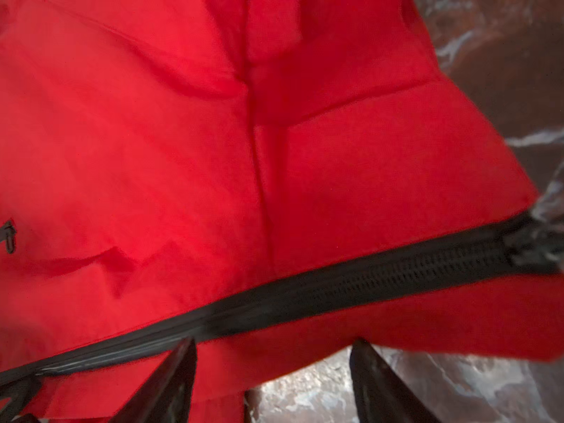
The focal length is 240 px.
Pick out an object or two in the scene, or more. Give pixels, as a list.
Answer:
- slider [529, 243]

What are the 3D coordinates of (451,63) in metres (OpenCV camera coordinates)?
(0.082, -0.067, 0.121)

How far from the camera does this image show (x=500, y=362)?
108 millimetres

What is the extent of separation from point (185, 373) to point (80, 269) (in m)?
0.118

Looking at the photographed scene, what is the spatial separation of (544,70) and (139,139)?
0.184m

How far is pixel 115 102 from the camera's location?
0.113m

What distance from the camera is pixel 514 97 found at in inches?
4.41

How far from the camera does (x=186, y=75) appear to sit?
98 mm

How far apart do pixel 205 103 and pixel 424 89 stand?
3.43 inches

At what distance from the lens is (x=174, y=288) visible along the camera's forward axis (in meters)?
0.121

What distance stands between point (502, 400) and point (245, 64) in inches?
6.75

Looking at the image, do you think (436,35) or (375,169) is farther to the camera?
(436,35)

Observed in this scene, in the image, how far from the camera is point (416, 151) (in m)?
0.095

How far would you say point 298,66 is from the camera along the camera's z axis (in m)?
0.097

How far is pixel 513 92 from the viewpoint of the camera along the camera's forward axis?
4.42 inches

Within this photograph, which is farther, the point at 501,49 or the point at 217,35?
the point at 501,49

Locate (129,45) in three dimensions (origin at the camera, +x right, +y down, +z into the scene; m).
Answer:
(-0.070, -0.071, 0.105)
